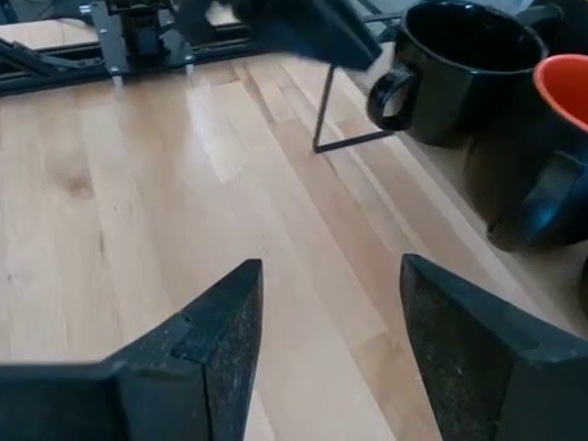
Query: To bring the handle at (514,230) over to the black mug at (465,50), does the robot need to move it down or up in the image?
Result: Up
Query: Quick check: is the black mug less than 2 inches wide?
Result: No
